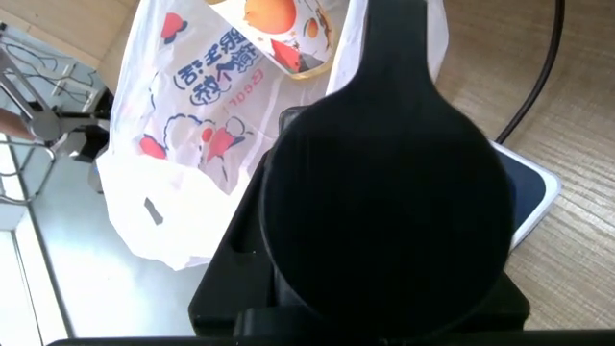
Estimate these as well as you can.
the point at (580, 181) camera depth ... 197 millimeters
bag position in the image ... (187, 125)
Distance (the point at (569, 255), the point at (491, 41)) ... 167 millimeters
